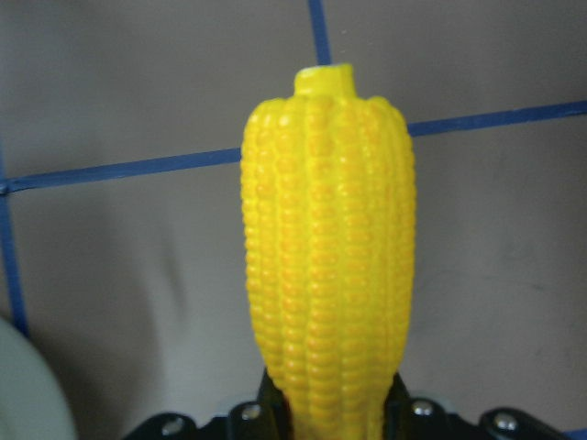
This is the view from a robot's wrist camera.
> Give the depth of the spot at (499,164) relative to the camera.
Depth: 298 millimeters.
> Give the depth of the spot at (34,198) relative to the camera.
Depth: 298 millimeters.
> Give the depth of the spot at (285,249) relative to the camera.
Depth: 108 millimeters.
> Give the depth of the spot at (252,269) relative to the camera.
Depth: 115 millimeters.
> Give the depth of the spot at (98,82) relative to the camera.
Depth: 295 millimeters.
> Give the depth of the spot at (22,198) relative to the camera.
Depth: 298 millimeters.
